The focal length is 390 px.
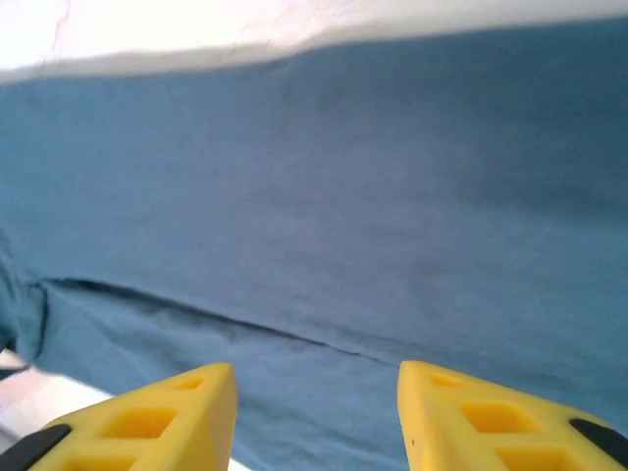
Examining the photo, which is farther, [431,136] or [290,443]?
[290,443]

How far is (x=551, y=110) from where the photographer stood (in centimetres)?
10.5

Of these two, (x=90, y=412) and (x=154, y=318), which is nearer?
(x=90, y=412)

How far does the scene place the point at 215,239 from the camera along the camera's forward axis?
0.18 meters

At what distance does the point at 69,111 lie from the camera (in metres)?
0.20

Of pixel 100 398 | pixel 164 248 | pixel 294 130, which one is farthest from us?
pixel 100 398

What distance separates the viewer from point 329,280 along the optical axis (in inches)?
6.25

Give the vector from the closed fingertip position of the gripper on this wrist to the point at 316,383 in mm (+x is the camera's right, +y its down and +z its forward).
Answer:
(2, 34, 90)

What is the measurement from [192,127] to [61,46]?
0.286 feet

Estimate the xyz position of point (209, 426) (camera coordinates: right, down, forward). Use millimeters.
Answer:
(-19, 36, 73)

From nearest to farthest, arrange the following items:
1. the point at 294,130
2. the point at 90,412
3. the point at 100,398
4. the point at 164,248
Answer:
1. the point at 90,412
2. the point at 294,130
3. the point at 164,248
4. the point at 100,398

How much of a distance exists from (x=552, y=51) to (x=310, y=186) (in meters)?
0.09

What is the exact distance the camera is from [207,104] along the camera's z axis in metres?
0.16

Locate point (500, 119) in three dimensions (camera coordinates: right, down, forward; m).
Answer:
(0.056, -0.034, 0.111)

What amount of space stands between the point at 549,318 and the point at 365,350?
69 millimetres

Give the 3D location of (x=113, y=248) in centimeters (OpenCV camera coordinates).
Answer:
(-11.2, 0.7, 21.8)

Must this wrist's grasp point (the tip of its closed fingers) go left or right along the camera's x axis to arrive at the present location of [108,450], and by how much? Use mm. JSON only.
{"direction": "left", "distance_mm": 32}

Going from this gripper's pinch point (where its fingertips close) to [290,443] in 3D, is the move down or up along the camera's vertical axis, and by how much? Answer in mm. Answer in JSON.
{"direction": "down", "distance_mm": 79}

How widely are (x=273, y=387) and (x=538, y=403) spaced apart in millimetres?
153

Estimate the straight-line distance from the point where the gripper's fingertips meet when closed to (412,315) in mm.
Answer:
67

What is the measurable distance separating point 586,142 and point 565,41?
2.7cm

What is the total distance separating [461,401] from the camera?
2.73 inches

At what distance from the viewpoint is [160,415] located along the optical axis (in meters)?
0.07

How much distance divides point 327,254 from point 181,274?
0.279 ft

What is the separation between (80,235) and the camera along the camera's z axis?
9.10 inches

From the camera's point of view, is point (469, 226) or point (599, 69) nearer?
point (599, 69)

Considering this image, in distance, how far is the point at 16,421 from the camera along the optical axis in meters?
0.44
